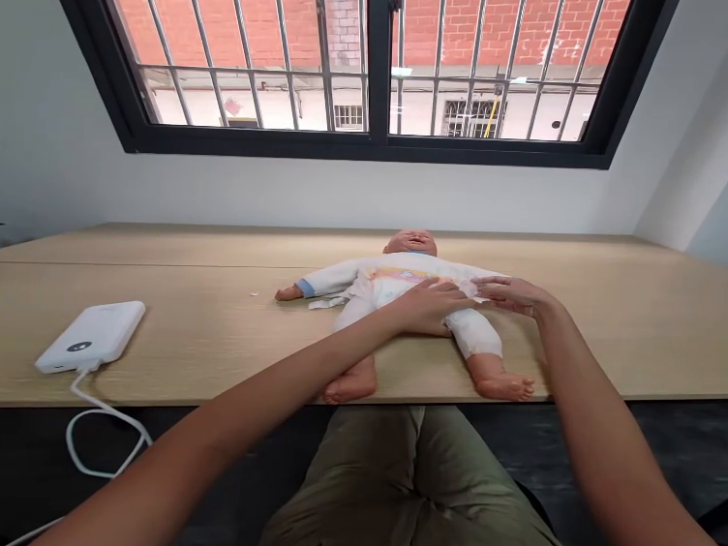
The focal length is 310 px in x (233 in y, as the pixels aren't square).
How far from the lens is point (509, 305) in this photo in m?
0.46

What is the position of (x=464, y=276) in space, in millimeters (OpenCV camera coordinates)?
(177, 8, 509)

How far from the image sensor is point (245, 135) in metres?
0.92

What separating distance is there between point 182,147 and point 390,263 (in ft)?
2.79

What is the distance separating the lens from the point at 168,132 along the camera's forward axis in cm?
92.1

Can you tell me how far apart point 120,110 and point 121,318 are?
82.4 cm

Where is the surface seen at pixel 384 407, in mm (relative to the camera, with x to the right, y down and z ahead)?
(36, 279, 491)

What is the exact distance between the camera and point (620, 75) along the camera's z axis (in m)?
0.72

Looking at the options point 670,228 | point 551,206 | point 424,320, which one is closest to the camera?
point 424,320

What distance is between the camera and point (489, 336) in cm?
37.2

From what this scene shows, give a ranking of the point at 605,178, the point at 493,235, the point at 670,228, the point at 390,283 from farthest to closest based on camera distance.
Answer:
the point at 493,235 > the point at 605,178 > the point at 670,228 > the point at 390,283

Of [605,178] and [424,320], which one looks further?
[605,178]

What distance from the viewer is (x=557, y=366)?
324 millimetres

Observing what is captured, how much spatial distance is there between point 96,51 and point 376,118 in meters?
0.69

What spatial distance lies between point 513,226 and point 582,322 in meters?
0.57

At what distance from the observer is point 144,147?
0.94 meters

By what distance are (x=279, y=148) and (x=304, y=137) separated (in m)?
0.10

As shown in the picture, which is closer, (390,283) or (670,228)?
(390,283)

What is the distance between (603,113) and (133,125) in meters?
1.32

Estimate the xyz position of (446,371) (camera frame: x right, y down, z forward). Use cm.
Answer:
(10.8, 16.5, 38.2)

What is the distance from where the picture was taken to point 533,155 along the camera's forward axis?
3.114 ft

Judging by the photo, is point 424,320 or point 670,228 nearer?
point 424,320

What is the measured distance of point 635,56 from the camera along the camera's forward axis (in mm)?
677
